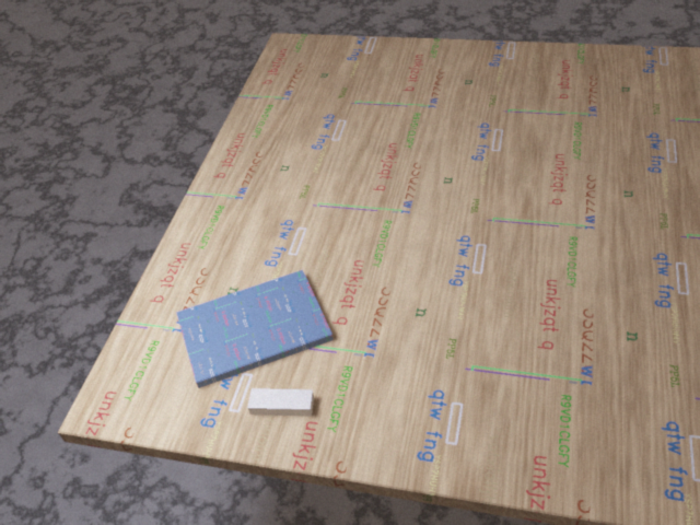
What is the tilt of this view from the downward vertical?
Approximately 43 degrees.

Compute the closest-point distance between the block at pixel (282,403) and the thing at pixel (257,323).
Approximately 4.6 cm.

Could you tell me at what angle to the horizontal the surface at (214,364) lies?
Approximately 0 degrees.

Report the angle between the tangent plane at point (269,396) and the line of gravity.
Approximately 90 degrees.

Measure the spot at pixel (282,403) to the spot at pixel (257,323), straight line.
Approximately 15.5 cm.

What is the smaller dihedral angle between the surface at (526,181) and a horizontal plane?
Approximately 0 degrees.

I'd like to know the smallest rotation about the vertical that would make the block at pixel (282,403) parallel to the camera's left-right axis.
Approximately 5 degrees.

